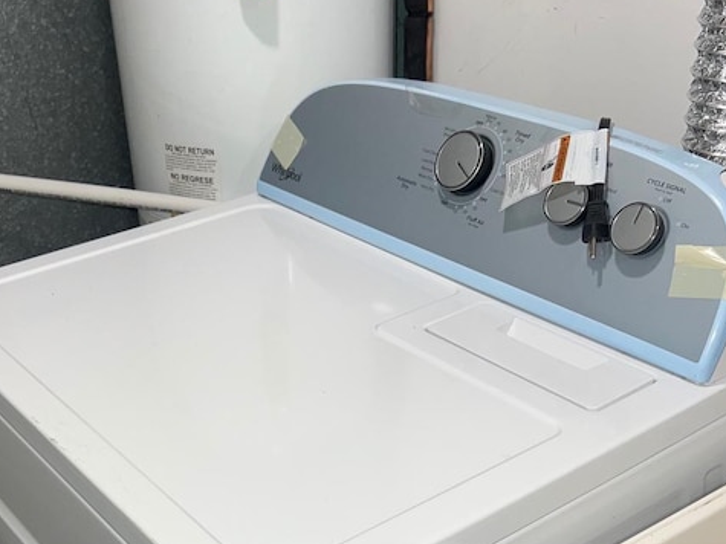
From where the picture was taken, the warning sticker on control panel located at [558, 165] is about 5.9 feet away.
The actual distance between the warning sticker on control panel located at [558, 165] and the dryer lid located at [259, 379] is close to 1.5 feet.
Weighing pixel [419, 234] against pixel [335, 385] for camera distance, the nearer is pixel [335, 385].
